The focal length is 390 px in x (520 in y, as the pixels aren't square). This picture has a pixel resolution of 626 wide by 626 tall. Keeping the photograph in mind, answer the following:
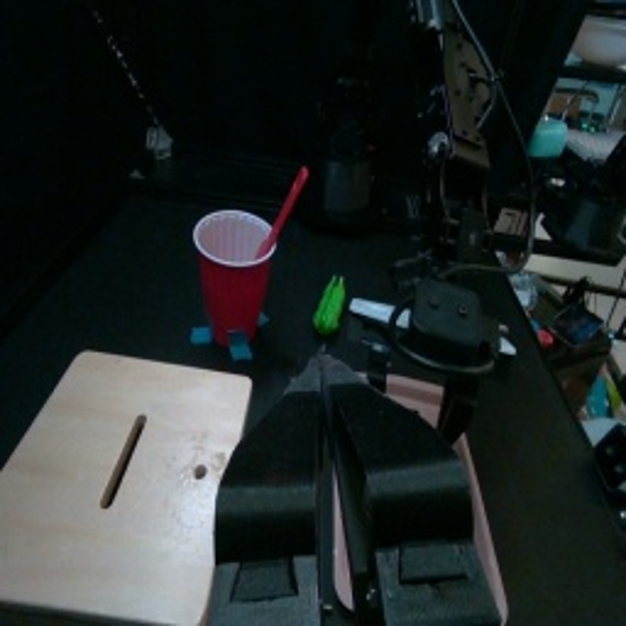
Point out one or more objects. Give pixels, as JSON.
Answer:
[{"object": "wooden box", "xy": [123, 453]}]

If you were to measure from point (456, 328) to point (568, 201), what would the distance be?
686 mm

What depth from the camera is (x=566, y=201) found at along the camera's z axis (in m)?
0.790

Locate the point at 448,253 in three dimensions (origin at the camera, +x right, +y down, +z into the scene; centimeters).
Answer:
(12.6, -4.4, 35.9)

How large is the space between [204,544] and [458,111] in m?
0.376

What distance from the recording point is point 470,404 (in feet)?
1.052

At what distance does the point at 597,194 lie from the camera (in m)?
0.752

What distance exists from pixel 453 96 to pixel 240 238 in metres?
0.278

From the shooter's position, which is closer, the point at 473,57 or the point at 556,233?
the point at 473,57

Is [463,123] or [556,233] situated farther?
[556,233]

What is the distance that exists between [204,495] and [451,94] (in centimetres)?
36.9

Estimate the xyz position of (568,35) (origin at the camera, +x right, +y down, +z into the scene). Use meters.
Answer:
(0.498, -0.413, 0.744)

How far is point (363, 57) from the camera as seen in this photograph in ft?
2.098

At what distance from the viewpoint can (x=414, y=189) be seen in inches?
34.02

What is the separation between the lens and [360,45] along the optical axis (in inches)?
24.70

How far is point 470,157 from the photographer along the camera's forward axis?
370 millimetres

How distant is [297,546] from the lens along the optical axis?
7.0 centimetres
